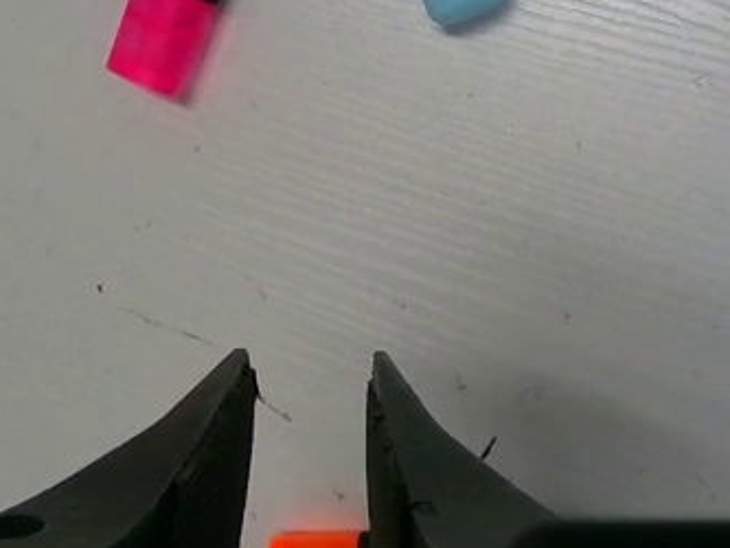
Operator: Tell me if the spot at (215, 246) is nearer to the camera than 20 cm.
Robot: No
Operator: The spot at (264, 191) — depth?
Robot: 27.5 cm
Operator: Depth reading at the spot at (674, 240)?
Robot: 24.4 cm
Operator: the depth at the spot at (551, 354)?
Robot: 25.9 cm
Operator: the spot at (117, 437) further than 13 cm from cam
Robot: Yes
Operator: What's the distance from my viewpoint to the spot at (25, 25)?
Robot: 28.7 cm
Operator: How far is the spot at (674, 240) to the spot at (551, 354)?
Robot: 4.8 cm
